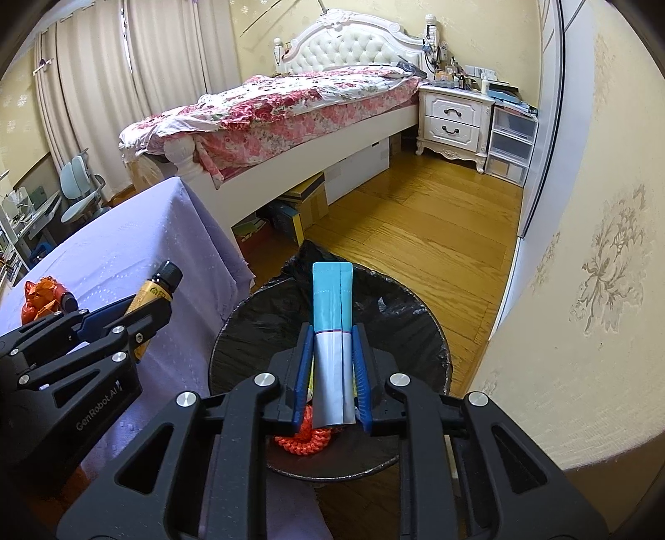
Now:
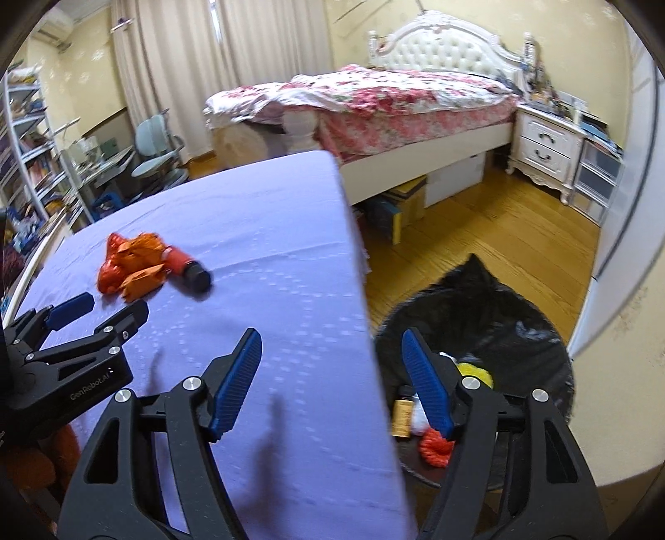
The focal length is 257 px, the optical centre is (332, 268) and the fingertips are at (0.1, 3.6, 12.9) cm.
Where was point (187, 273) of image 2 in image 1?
[62, 303]
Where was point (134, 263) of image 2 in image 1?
[39, 302]
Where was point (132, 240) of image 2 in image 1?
[37, 284]
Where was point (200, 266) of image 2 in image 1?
[72, 296]
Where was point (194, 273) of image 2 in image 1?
[65, 301]
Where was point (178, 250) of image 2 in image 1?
[60, 286]
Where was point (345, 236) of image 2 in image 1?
[152, 253]
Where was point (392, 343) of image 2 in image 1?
[232, 341]
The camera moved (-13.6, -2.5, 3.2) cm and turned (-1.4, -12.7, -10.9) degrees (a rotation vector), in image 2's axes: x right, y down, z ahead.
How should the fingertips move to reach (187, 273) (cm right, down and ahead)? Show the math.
In image 1: (62, 303)
Lens distortion: too large to triangulate
Estimated depth ≈ 18.5 cm
Right of the camera ≈ -11.8 cm
Down from the camera ≈ 0.4 cm
Offset = (right, down, depth) − fingertips = (-11.8, 0.4, 18.5) − (0.1, 3.6, 12.9) = (-11.9, -3.2, 5.6) cm
Would the fingertips close on that exact spot? no
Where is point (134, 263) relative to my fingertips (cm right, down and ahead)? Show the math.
In image 1: (39, 302)
Lens distortion: too large to triangulate
Estimated depth ≈ 20.4 cm
Right of the camera ≈ -20.3 cm
Down from the camera ≈ -0.6 cm
Offset = (right, down, depth) − fingertips = (-20.3, -0.6, 20.4) − (0.1, 3.6, 12.9) = (-20.4, -4.2, 7.5) cm
Would the fingertips close on that exact spot? no
